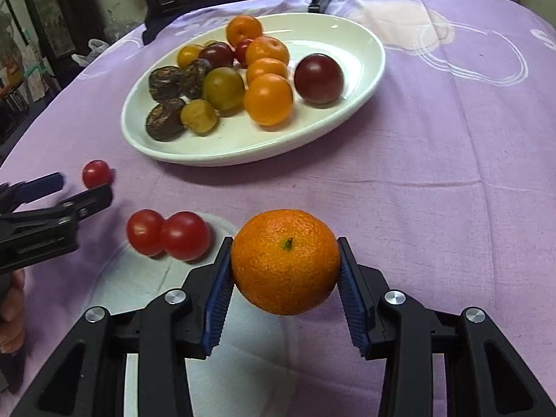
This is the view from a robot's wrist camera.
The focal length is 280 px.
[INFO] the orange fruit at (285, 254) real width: 1.6 inches.
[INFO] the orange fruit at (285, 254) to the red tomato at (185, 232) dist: 3.1 inches.
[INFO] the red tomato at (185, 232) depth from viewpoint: 5.9 inches.
